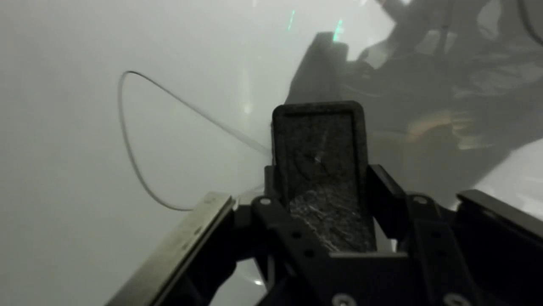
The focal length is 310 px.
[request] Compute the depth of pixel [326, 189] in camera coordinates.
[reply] ~15.5 cm.
